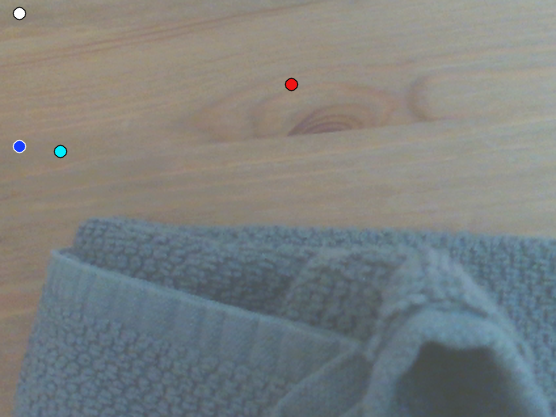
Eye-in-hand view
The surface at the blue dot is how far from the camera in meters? 0.289 metres
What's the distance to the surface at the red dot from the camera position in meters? 0.280 metres
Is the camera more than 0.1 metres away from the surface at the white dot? Yes
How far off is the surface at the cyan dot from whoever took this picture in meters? 0.285 metres
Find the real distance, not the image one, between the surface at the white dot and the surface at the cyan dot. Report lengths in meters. 0.057 metres
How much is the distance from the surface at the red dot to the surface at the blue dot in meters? 0.103 metres
